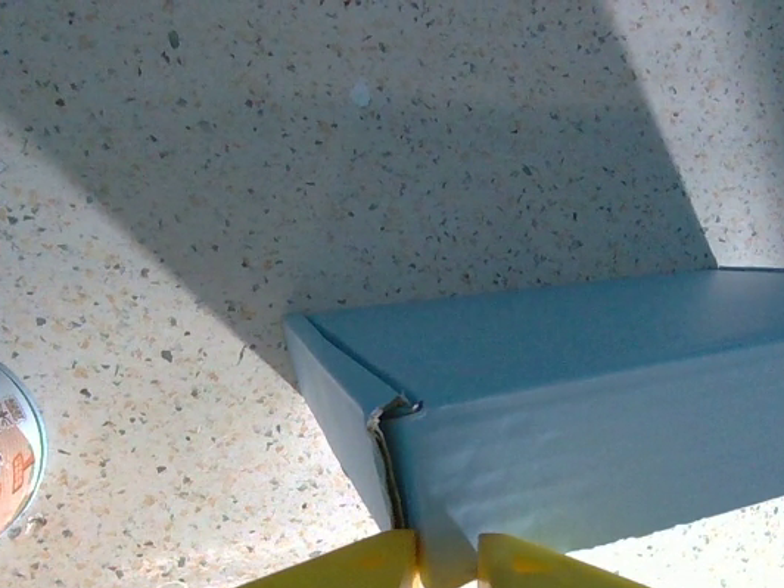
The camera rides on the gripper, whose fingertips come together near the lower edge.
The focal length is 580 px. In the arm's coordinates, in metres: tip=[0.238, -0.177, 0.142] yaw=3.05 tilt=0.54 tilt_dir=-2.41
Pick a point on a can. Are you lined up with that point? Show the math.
Can: pixel (6, 442)
Where the gripper would land: (445, 563)
Offset right in the picture ≈ -0.090 m
Offset up in the picture ≈ 0.004 m
Picture right, in the arm's axes = (cos(yaw), sin(yaw)) = (cos(3.05), sin(3.05)) = (-0.996, 0.091)
Picture up, in the arm's axes = (-sin(yaw), cos(yaw)) = (-0.091, -0.996)
Move = offset right × picture right + offset up × picture up = -0.090 × (-0.996, 0.091) + 0.004 × (-0.091, -0.996) = (0.089, -0.012) m
New position = tip + move = (0.238, -0.177) + (0.089, -0.012) = (0.327, -0.189) m
Distance to move = √(0.089² + (-0.012)²) = 0.090 m
Lined up (within 0.02 m)? 0.090 ≥ 0.02, so no
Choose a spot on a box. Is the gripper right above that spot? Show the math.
Box: pixel (579, 416)
Where the gripper would land: (445, 563)
Offset right in the picture ≈ 0.024 m
Offset up in the picture ≈ 0.023 m
Picture right, in the arm's axes = (cos(yaw), sin(yaw)) = (cos(3.05), sin(3.05)) = (-0.996, 0.091)
Picture up, in the arm's axes = (-sin(yaw), cos(yaw)) = (-0.091, -0.996)
Move = offset right × picture right + offset up × picture up = 0.024 × (-0.996, 0.091) + 0.023 × (-0.091, -0.996) = (-0.026, -0.021) m
New position = tip + move = (0.238, -0.177) + (-0.026, -0.021) = (0.212, -0.198) m
Distance to move = √((-0.026)² + (-0.021)²) = 0.033 m
Lined up (within 0.02 m)? 0.033 ≥ 0.02, so no
